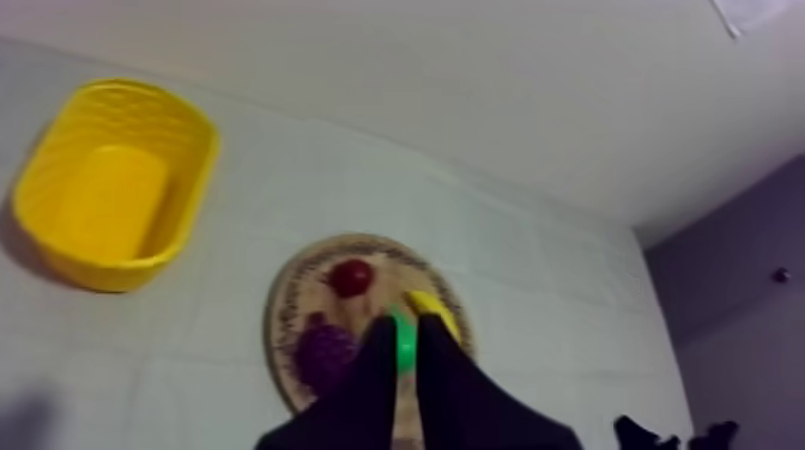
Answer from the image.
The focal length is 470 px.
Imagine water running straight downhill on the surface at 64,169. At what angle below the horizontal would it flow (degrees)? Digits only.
77

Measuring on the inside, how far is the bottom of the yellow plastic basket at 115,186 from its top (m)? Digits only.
0.110

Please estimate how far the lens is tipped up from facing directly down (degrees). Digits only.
47

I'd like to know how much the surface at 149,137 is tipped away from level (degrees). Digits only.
79

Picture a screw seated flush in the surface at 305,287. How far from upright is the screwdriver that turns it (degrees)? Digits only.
8

